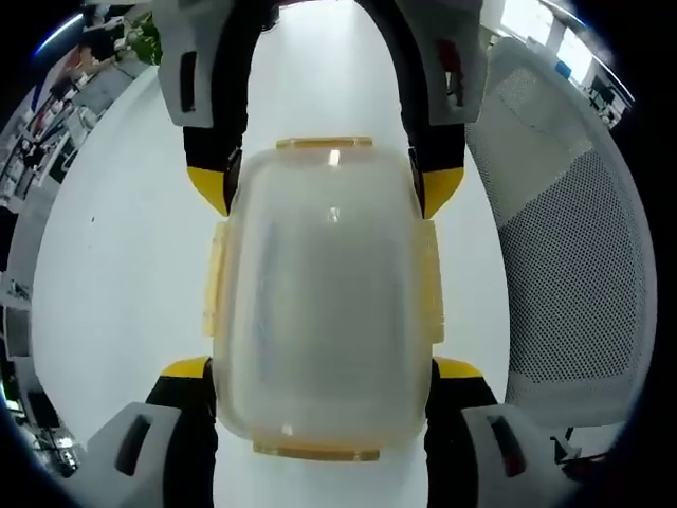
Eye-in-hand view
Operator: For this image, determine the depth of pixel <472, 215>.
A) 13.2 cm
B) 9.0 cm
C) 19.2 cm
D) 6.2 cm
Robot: C
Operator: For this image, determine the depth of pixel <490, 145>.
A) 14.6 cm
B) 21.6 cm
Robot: B
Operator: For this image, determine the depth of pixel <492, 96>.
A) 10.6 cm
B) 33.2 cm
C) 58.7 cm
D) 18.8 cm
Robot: D
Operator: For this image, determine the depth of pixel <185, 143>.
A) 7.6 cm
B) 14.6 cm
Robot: A
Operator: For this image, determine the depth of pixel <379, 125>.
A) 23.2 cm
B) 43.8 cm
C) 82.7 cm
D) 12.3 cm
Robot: A
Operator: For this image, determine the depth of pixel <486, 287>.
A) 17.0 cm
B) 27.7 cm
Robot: A
